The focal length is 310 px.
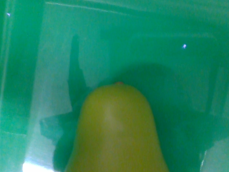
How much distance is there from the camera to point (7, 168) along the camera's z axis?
0.164 m

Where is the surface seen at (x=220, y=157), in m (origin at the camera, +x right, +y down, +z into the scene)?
(0.052, 0.035, 0.156)

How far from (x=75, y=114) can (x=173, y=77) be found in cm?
5.1

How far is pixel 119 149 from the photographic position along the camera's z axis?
0.112 meters

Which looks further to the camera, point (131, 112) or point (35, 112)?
point (35, 112)

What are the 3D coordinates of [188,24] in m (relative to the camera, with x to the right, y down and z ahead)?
(0.035, -0.029, 0.148)

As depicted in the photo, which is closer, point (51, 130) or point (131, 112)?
point (131, 112)

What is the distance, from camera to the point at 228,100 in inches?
5.98

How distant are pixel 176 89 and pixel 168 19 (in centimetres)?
3.4

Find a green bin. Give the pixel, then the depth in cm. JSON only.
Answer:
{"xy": [29, 59], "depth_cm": 15.5}

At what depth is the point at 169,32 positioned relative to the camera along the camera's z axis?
5.87 inches

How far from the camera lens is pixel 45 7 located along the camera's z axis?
0.151 metres

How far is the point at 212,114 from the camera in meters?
0.153

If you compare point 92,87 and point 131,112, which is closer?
point 131,112

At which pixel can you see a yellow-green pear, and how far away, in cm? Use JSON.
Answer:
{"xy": [117, 152], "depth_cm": 11.2}

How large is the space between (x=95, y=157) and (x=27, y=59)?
0.067m

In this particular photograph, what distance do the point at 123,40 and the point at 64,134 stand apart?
0.055 m

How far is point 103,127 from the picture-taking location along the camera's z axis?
11.9 cm

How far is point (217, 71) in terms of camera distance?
150 mm
